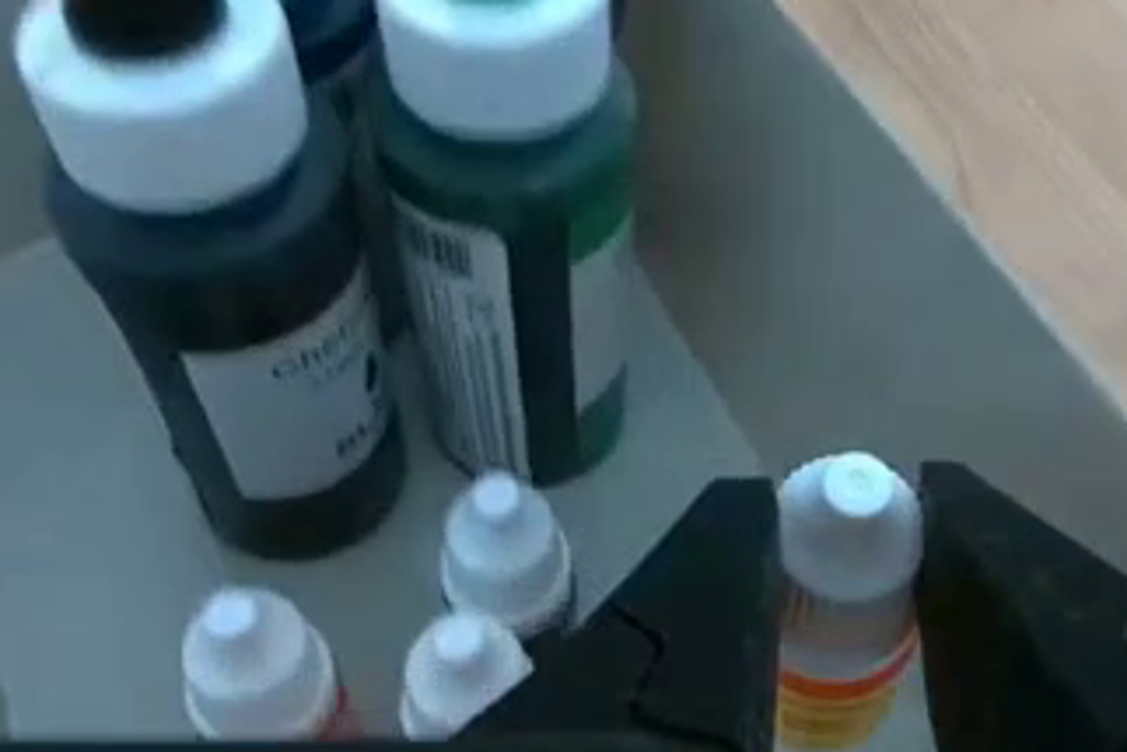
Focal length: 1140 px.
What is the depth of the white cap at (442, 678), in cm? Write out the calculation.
Physical span: about 1.6 cm
Edge pixels: (401, 712), (505, 629)
Span in the image = sqrt((505 - 401)^2 + (712 - 629)^2) = 133 px
Depth = focal length * physical span / span in the image = 1140 * 1.6 / 133 = 13.7 cm
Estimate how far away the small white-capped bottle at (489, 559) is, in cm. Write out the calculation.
Physical span: about 1.6 cm
Edge pixels: (442, 559), (568, 559)
Span in the image = 568 - 442 = 126 px
Depth = focal length * physical span / span in the image = 1140 * 1.6 / 126 = 14.5 cm
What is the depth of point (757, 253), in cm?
19.1
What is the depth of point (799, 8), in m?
0.30
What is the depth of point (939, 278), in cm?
15.1
